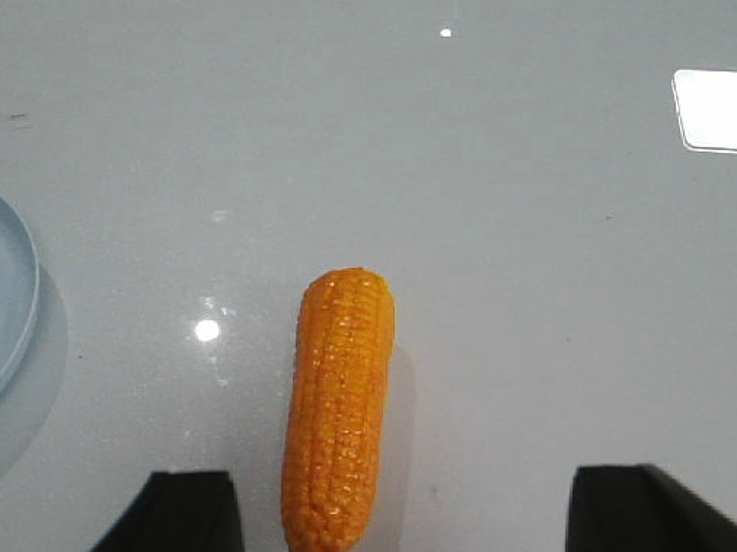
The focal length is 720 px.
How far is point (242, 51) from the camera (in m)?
0.466
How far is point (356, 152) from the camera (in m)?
0.423
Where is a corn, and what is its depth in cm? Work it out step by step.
Location: (348, 306)
Endpoints: (289, 418), (380, 427)
Span in the image = √((380 - 289)² + (427 - 418)²) = 91 px
Physical span ≈ 3.8 cm
Depth = focal length × physical span / span in the image = 720 × 3.8 / 91 = 30.1 cm
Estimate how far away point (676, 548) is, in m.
0.092
